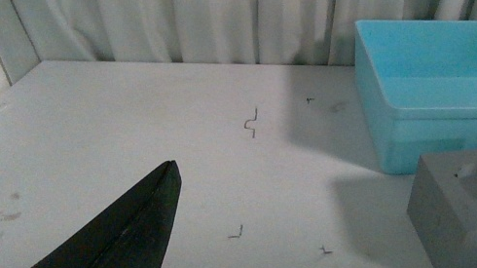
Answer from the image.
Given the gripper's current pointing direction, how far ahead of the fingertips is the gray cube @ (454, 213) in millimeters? About 140 mm
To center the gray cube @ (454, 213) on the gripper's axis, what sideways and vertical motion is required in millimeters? Right: 120 mm, then down: 178 mm
